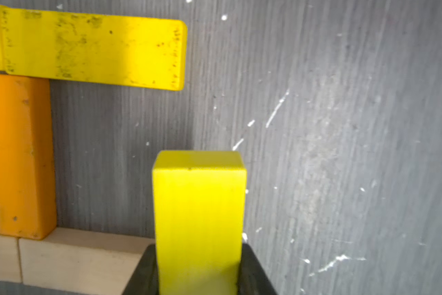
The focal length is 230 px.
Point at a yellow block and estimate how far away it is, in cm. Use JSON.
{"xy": [200, 209], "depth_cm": 7.4}
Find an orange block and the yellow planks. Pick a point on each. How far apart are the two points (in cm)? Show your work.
Orange block: pixel (20, 156), depth ≈ 12.4 cm
Yellow planks: pixel (20, 45), depth ≈ 11.3 cm
Difference in the image plane ≈ 5.3 cm
Depth difference = 12.4 − 11.3 = 1.1 cm
Straight-line distance = √(difference in the image plane² + depth difference²) = √(5.3² + 1.1²) = 5.4 cm
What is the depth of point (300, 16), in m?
0.11
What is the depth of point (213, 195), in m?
0.07
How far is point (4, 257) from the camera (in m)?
0.13
